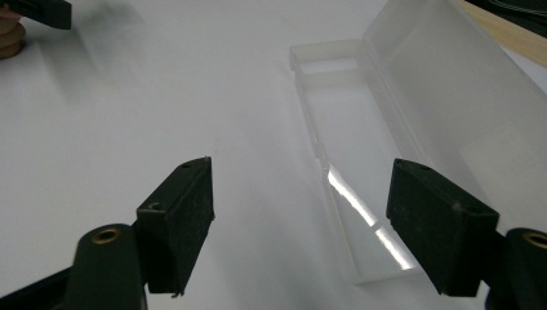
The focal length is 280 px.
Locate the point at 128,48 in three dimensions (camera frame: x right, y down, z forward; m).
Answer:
(-0.160, -0.117, 0.307)

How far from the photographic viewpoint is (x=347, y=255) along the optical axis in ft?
0.594

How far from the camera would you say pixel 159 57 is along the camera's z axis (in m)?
0.298

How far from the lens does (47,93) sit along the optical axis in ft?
0.887

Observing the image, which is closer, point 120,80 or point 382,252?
point 382,252

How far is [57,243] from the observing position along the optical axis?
189mm

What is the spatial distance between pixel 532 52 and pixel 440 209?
31.7 centimetres

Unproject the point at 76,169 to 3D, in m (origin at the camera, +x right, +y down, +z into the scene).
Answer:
(-0.156, 0.012, 0.222)

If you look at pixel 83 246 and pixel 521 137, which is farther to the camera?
pixel 521 137

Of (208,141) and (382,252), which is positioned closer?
(382,252)

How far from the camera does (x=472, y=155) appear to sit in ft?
0.574

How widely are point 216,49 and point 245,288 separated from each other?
0.240m

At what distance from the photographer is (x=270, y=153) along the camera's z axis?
0.742 feet

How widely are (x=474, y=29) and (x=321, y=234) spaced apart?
0.172 metres

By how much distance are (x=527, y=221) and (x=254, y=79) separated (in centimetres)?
22.6

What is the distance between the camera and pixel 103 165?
223mm

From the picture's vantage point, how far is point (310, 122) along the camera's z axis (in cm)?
23.7
